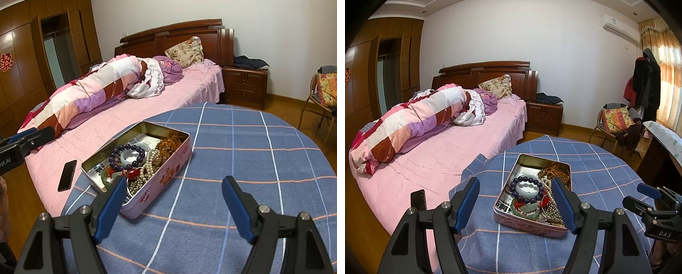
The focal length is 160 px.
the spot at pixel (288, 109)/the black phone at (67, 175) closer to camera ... The black phone at (67, 175)
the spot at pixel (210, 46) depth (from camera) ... 1601 mm
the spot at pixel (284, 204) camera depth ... 185 mm
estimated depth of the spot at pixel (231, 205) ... 87 mm
